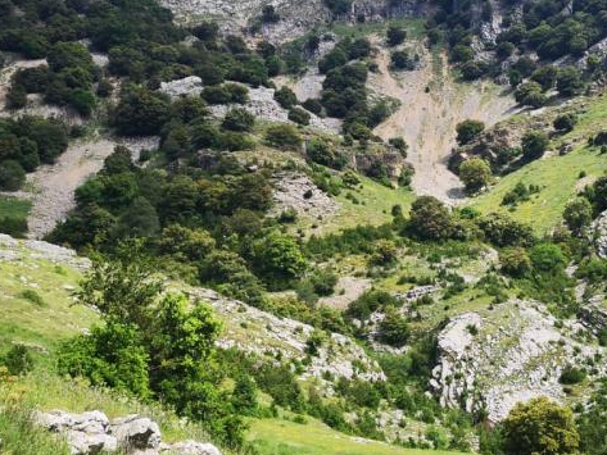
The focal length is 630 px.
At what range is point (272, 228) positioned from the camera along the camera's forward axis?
73.1 m

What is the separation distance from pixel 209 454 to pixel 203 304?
43.6ft

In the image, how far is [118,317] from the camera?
26.6 meters

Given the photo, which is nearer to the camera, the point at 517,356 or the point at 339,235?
the point at 517,356

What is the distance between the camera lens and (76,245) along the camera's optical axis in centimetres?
6938

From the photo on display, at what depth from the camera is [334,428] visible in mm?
33425

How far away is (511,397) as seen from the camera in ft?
152

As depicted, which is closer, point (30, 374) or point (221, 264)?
point (30, 374)

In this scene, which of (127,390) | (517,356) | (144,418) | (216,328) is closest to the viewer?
(144,418)

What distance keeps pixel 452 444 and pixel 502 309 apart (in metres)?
18.4

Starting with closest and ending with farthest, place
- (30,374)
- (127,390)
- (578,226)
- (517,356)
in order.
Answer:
1. (30,374)
2. (127,390)
3. (517,356)
4. (578,226)

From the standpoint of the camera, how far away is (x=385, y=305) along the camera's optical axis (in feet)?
192

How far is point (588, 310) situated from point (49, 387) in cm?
5266

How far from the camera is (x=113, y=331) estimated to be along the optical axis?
23.0 m

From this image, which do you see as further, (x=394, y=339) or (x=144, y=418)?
(x=394, y=339)

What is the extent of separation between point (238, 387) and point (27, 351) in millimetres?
8615

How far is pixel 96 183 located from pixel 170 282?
39876mm

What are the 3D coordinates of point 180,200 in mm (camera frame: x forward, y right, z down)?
(75825, -13383, -2921)

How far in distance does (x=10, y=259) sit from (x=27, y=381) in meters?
24.7

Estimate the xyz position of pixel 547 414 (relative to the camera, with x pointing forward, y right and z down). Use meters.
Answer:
(35.51, 14.56, 11.25)

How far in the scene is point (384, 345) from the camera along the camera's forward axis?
54.2 metres

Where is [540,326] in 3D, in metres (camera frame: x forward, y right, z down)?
(52.75, 20.90, 8.70)

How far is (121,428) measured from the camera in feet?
38.8
